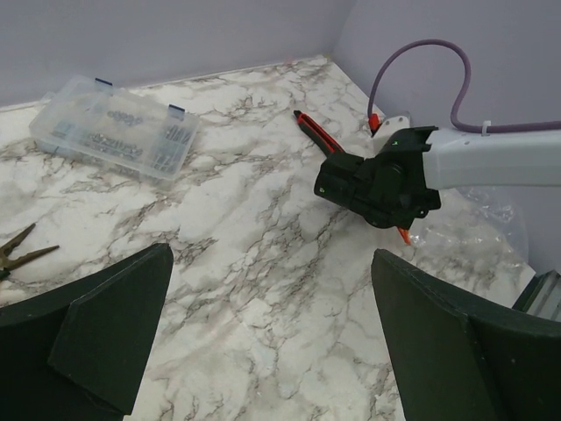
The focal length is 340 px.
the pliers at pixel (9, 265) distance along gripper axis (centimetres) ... 12
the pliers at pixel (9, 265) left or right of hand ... left
